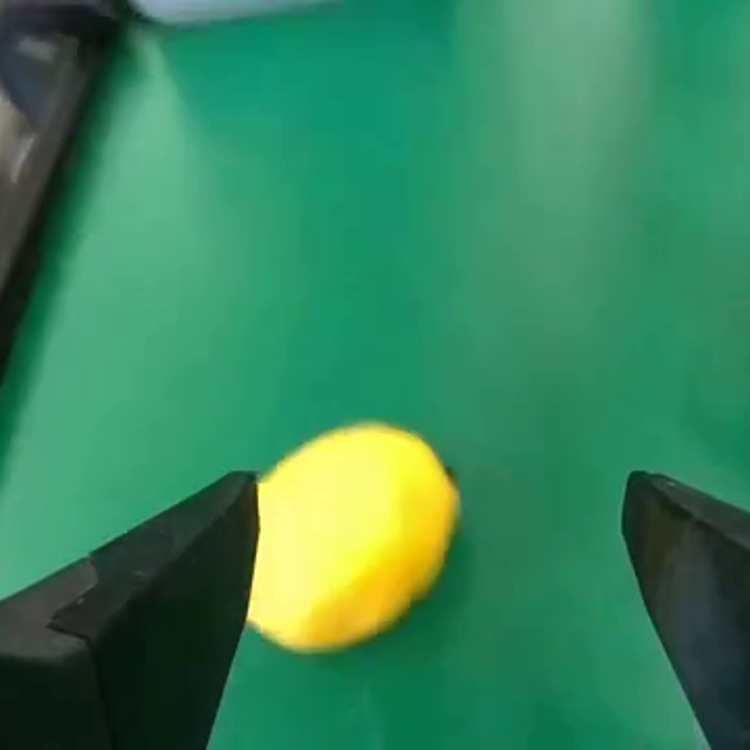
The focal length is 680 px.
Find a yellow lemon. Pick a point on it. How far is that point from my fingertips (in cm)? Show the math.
Where the fingertips would meet: pixel (445, 499), depth ≈ 11.0 cm
Yellow lemon: pixel (357, 498), depth ≈ 17.0 cm
Forward = object depth - fingertip depth = 17.0 - 11.0 = 6.0 cm
Right of the fingertips ≈ -1.7 cm
Down from the fingertips ≈ 1.1 cm
Straight-line distance = sqrt(forward^2 + right^2 + down^2) = sqrt(6.0^2 + (-1.7)^2 + 1.1^2) = 6.3 cm
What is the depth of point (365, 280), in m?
0.26
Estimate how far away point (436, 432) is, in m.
0.22
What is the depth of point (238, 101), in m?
0.32
